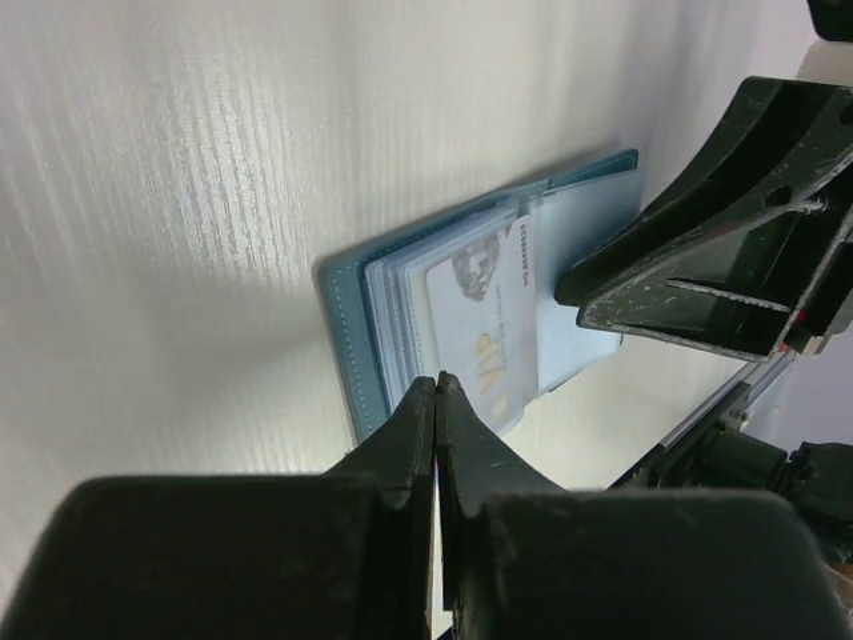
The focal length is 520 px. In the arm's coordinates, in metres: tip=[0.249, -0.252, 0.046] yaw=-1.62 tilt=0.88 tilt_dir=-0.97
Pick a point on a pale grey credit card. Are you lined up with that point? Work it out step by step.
Pale grey credit card: pixel (481, 290)
Going straight down, the gripper lands at: (380, 359)
Error right in the image ≈ 0.041 m
Error up in the image ≈ 0.014 m
Image right, in the arm's axes = (cos(yaw), sin(yaw)) = (cos(-1.62), sin(-1.62)) = (-0.049, -0.999)
Image up, in the arm's axes = (-sin(yaw), cos(yaw)) = (0.999, -0.049)
Move = error right × image right + error up × image up = 0.041 × (-0.049, -0.999) + 0.014 × (0.999, -0.049) = (0.012, -0.042) m
New position = tip + move = (0.249, -0.252) + (0.012, -0.042) = (0.261, -0.294) m
Distance to move = √(0.012² + (-0.042)²) = 0.044 m
Lined up (within 0.02 m)? 0.044 ≥ 0.02, so no
